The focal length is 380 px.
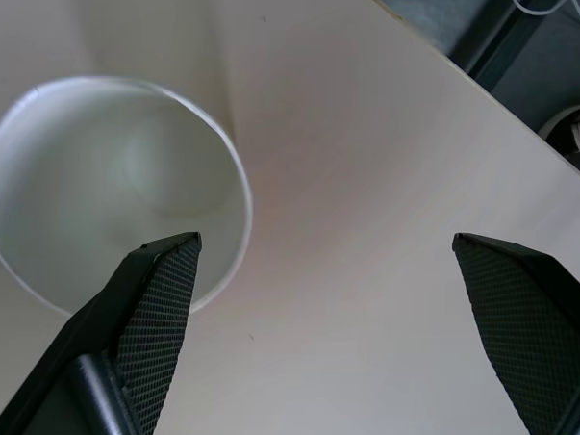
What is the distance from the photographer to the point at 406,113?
196 millimetres

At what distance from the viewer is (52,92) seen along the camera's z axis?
9.7 cm

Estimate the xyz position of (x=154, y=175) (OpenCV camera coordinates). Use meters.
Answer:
(-0.063, -0.019, 0.173)

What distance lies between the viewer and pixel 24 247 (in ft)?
0.345

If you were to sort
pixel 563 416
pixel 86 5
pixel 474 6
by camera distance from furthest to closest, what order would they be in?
pixel 474 6 → pixel 86 5 → pixel 563 416

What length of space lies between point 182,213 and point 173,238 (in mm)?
86

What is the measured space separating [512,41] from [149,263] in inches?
38.66

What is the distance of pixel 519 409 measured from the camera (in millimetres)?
76

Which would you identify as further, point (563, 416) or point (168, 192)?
point (168, 192)

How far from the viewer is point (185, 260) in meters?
0.091

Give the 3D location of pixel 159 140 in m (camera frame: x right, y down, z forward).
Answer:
(-0.058, -0.034, 0.167)

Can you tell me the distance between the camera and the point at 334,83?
186 mm

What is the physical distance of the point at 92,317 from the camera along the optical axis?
0.062m

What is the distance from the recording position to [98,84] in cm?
10.4

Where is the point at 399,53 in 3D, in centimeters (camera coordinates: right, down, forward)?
(5.4, -8.2, 18.7)

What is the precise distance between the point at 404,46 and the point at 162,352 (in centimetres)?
17.8

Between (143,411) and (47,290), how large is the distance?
0.200ft

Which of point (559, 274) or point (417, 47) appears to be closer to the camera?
point (559, 274)

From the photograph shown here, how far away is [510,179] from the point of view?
0.708 feet

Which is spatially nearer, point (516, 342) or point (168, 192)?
point (516, 342)

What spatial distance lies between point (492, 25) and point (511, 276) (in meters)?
0.939

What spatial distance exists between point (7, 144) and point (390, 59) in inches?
6.48

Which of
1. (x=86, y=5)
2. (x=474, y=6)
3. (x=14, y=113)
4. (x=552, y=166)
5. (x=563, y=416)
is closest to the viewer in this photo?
(x=563, y=416)
